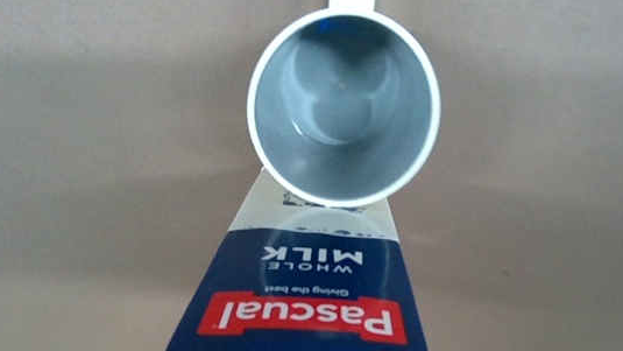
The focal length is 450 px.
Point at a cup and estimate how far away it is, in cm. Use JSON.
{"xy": [344, 98], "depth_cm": 28.0}
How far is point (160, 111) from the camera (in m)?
0.285
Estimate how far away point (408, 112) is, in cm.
24.3
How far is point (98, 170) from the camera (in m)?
0.302
